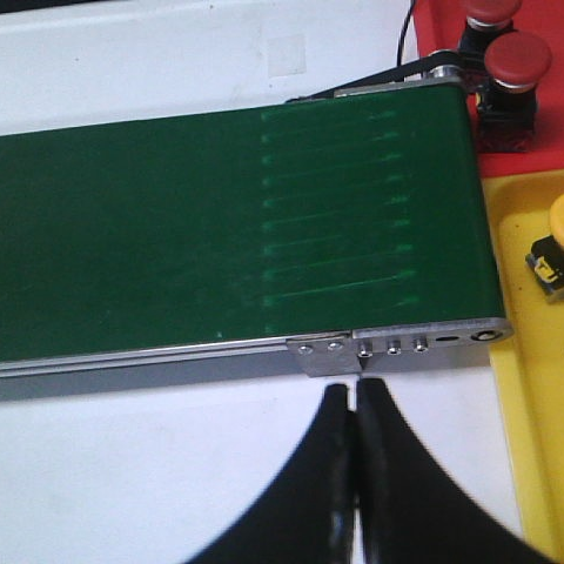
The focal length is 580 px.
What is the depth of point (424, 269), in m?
0.298
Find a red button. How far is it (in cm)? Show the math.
Position in the image: (519, 58)
Edge pixels: (485, 58), (551, 58)
Apparent span = 551 - 485 = 66 px
Physical span ≈ 3.7 cm
Distance from the camera = focal length · physical span / apparent span = 580 · 3.7 / 66 = 32.5 cm
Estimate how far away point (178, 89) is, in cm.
45.8
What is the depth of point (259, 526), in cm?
6.7
